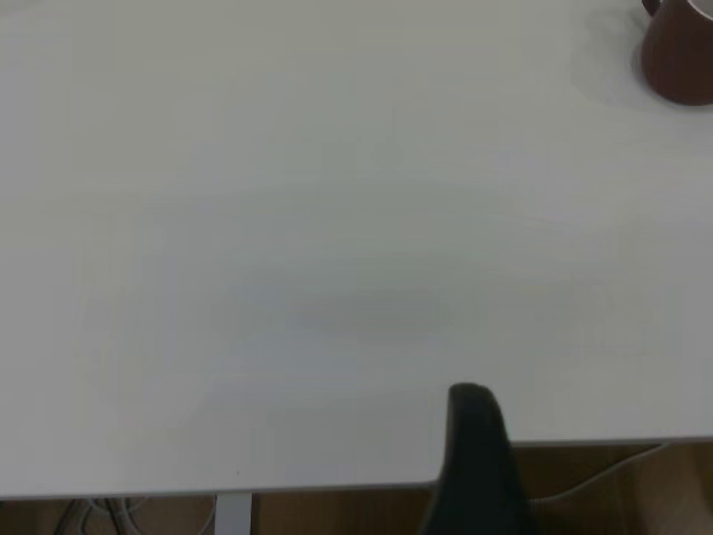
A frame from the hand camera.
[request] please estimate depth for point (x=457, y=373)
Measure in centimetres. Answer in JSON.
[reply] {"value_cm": 48.8}
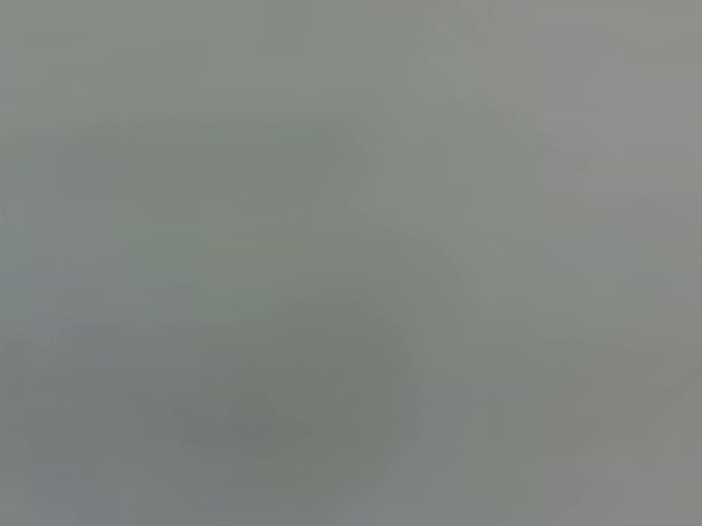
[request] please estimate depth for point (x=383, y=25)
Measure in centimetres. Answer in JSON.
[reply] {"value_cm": 56.9}
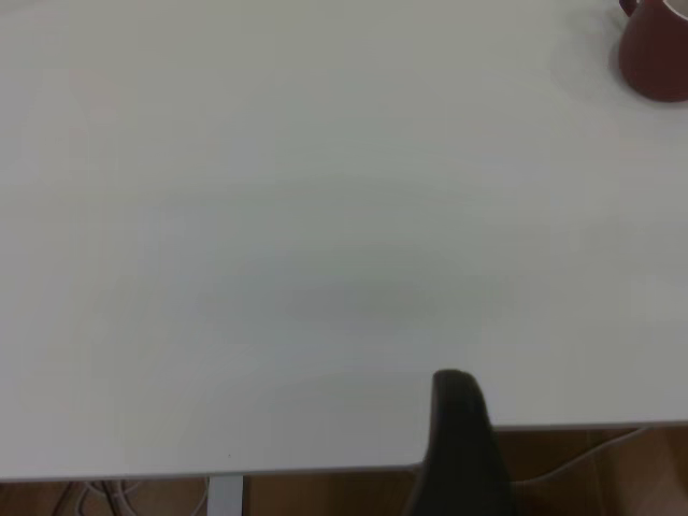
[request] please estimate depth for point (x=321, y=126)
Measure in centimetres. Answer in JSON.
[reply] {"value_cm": 57.3}
